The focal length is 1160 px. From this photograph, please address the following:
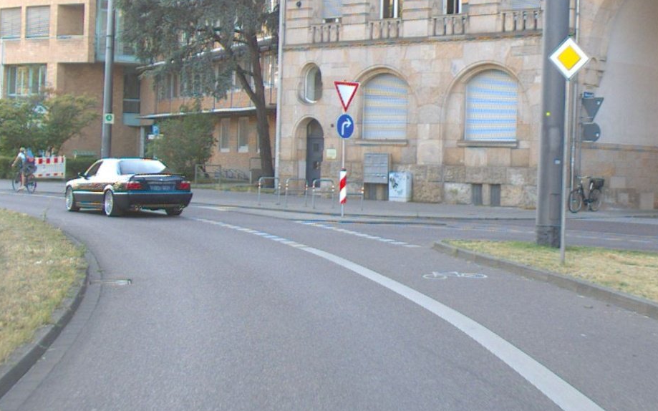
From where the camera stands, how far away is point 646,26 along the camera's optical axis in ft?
126

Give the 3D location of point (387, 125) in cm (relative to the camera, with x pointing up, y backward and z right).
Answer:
(278, -4204, 213)

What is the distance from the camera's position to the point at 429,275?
49.9ft

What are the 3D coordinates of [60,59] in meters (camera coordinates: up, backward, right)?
(8.85, -74.95, -16.92)

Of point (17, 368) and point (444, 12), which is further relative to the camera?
point (444, 12)

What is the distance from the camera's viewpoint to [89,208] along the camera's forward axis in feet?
100

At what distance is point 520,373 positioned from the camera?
27.0 ft

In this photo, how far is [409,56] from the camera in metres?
40.7

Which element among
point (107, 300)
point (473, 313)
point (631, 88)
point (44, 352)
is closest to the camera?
point (44, 352)

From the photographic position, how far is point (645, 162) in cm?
3917

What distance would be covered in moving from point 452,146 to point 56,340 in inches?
1206

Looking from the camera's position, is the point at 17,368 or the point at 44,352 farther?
the point at 44,352

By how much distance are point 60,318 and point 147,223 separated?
16070mm

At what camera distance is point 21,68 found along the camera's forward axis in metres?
78.2

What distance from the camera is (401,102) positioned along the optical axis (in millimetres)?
41566

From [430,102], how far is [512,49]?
378 cm

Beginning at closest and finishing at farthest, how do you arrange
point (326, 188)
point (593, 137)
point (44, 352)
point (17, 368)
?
1. point (17, 368)
2. point (44, 352)
3. point (593, 137)
4. point (326, 188)

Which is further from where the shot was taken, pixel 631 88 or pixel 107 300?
pixel 631 88

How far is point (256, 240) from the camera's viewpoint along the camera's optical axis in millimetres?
21782

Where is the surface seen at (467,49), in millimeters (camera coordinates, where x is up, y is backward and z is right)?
(5038, -38895, 4700)

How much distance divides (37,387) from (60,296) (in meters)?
4.20

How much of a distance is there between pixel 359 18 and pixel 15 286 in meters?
30.5

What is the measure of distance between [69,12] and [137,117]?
8598 millimetres
